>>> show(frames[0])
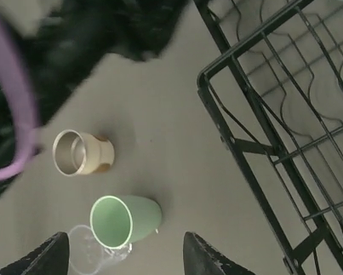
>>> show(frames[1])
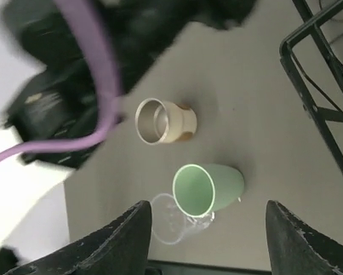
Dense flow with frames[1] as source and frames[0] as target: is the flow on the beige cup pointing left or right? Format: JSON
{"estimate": "left"}
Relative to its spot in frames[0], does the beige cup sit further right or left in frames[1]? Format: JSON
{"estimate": "right"}
